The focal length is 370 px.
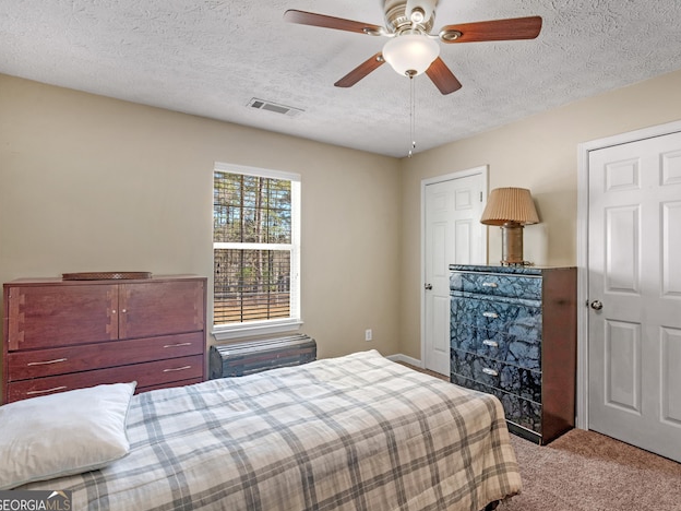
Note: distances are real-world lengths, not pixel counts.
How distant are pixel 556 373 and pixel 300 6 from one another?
290 cm

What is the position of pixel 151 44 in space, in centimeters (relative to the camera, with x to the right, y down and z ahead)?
(-110, -123, 214)

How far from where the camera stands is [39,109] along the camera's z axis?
8.71ft

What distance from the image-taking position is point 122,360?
8.20 ft

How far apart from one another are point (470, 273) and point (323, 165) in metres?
1.96

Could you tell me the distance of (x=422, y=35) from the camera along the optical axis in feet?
5.31

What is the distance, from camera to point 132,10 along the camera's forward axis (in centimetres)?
184

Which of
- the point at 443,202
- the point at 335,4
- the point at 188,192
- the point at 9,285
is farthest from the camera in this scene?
the point at 443,202

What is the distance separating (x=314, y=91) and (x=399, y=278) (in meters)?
2.62

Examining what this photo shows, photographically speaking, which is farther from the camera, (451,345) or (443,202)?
(443,202)

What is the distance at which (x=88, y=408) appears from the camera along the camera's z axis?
1.39 m

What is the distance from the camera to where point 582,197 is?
285cm

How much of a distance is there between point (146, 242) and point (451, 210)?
2.99 meters

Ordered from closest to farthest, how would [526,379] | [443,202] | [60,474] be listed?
[60,474] < [526,379] < [443,202]

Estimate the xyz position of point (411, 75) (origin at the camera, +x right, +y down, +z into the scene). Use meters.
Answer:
(0.33, -0.82, 1.68)

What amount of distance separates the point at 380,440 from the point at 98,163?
285cm

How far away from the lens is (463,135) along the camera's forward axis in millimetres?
3740

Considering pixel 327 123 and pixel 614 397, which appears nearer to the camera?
pixel 614 397

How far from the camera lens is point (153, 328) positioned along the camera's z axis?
8.57ft

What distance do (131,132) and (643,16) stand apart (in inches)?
134

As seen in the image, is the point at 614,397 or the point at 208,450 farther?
the point at 614,397

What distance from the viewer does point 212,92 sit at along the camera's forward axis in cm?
278

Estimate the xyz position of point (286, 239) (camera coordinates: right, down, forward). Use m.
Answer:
(-0.57, -0.17, 3.86)
